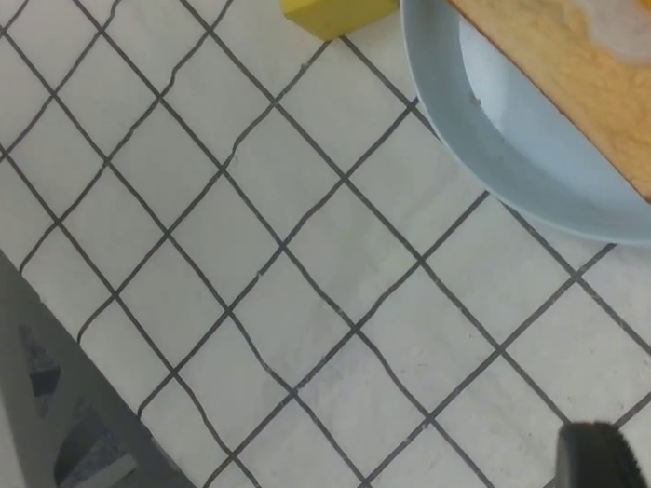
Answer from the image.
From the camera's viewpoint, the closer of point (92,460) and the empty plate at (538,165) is the empty plate at (538,165).
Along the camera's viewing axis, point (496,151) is 31.9 centimetres out.
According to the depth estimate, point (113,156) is 41.4 centimetres from the camera.
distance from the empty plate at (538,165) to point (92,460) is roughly 40.8 centimetres
